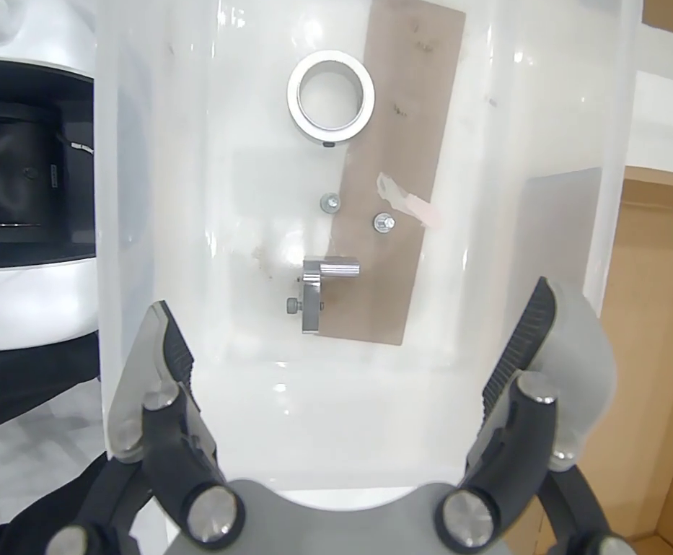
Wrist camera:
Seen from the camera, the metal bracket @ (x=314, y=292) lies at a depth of 21.8 centimeters.
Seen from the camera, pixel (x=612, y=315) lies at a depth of 25.6 centimeters.
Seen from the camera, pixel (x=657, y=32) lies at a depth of 23.0 centimeters.
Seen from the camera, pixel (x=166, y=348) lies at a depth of 9.8 centimeters.
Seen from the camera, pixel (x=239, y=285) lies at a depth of 21.7 centimeters.
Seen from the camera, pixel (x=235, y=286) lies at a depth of 21.7 centimeters.
